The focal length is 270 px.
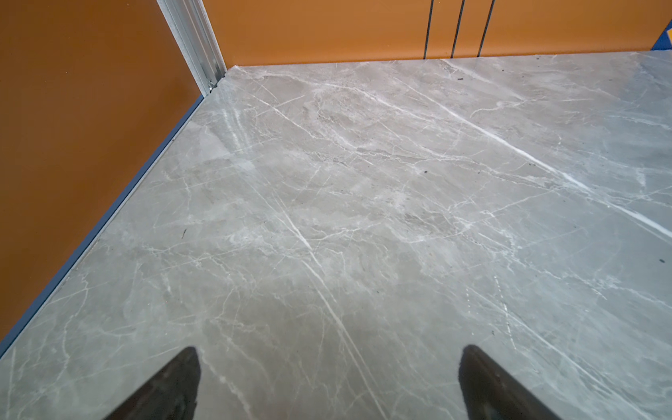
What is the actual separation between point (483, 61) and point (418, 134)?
16.9 cm

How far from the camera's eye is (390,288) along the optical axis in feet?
0.59

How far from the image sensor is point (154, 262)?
209 mm

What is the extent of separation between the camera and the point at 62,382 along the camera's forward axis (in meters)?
0.16

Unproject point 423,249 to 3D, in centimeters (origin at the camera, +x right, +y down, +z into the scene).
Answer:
(6.3, 2.6, 19.3)

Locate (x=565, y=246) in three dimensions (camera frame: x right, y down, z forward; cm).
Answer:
(15.6, 2.3, 18.4)

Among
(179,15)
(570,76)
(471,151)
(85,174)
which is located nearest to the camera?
(471,151)

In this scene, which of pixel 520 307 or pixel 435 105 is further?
pixel 435 105

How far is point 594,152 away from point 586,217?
7.7 centimetres

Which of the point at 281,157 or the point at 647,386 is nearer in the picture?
the point at 647,386

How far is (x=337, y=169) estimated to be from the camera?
0.828 ft

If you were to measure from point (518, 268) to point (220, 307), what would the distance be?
20.1 centimetres

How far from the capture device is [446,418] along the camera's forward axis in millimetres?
135

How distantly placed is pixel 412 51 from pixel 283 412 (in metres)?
0.43

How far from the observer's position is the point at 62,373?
16.6cm

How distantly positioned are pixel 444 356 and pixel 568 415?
0.06 m

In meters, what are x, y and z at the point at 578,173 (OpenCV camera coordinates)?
(0.198, -0.028, 0.221)

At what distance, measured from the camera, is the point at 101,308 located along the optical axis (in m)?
0.19

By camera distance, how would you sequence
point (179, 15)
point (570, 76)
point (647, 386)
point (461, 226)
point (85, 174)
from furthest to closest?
point (179, 15), point (570, 76), point (85, 174), point (461, 226), point (647, 386)

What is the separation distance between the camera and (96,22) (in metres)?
0.28

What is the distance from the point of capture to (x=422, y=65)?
35.7 centimetres

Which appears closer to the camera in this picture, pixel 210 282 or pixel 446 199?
pixel 210 282

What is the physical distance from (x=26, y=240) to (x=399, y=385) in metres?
0.32
